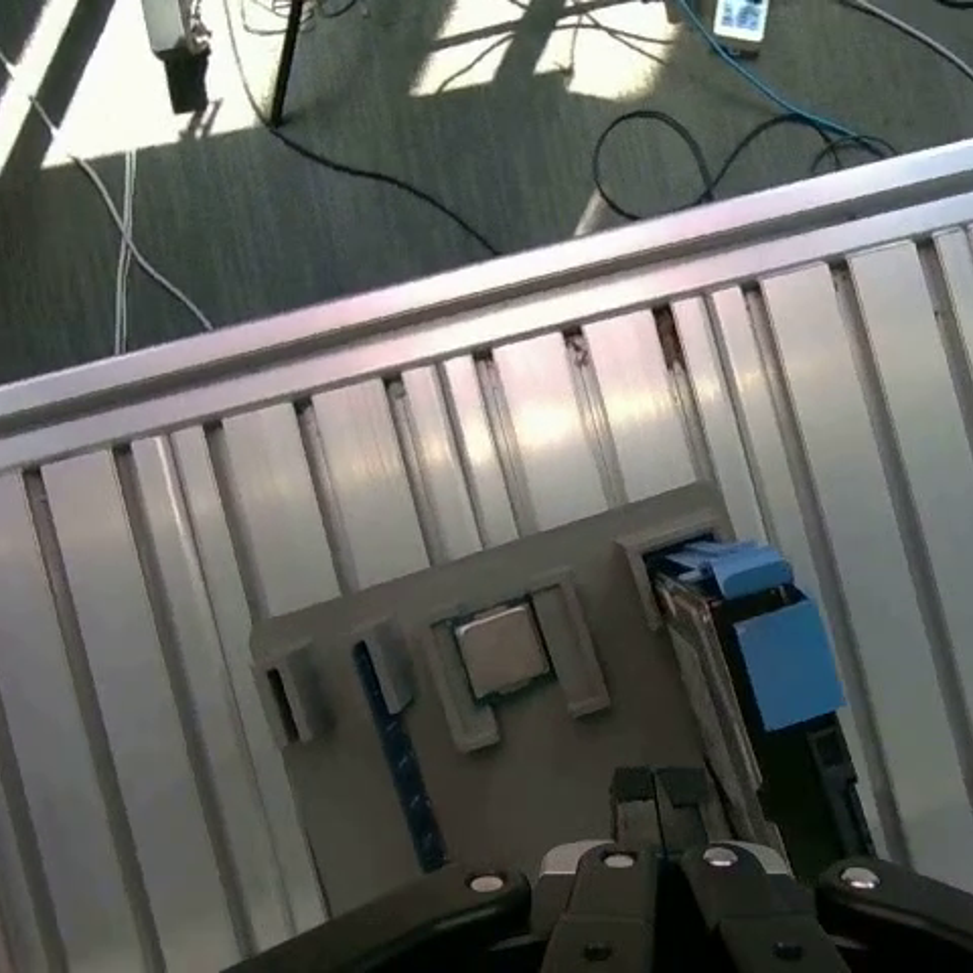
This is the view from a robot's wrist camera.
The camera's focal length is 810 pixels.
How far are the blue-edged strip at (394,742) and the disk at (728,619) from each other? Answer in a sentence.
It's about 0.183 meters.
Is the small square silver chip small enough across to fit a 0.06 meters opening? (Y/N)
Y
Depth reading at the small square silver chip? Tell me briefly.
Somewhere near 0.326 meters.
